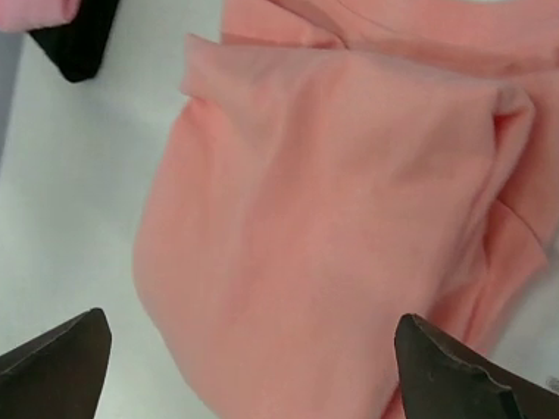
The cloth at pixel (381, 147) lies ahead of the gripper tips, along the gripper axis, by 91 mm.
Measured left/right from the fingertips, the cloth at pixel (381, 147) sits 46 mm right.
